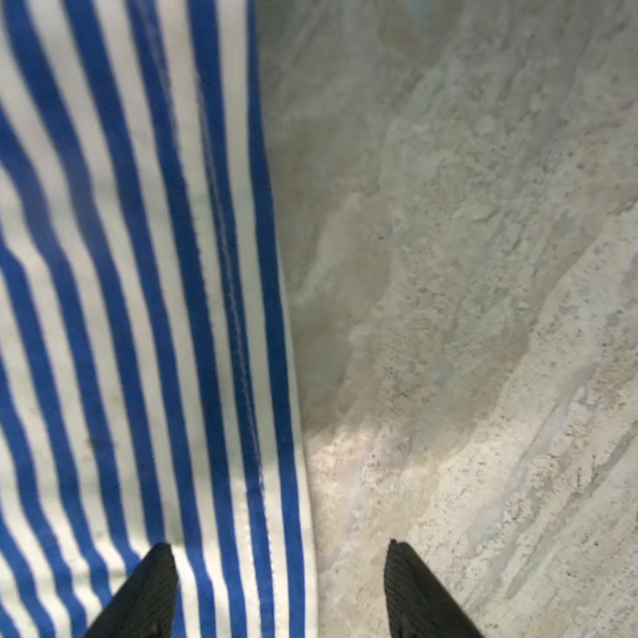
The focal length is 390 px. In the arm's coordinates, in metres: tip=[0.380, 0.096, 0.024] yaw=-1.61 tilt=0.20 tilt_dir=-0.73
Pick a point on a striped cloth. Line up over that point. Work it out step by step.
Striped cloth: at (2, 377)
Where the gripper would land: (264, 514)
Error right in the picture ≈ -0.060 m
Error up in the picture ≈ 0.042 m
Picture right, in the arm's axes = (cos(yaw), sin(yaw)) = (cos(-1.61), sin(-1.61)) = (-0.039, -0.999)
Picture up, in the arm's axes = (-sin(yaw), cos(yaw)) = (0.999, -0.039)
Move = error right × picture right + error up × picture up = -0.060 × (-0.039, -0.999) + 0.042 × (0.999, -0.039) = (0.044, 0.058) m
Goal = tip + move = (0.380, 0.096) + (0.044, 0.058) = (0.424, 0.154) m
Distance to move = √(0.044² + 0.058²) = 0.073 m
Lined up before moving (within 0.02 m)? 0.073 ≥ 0.02, so no
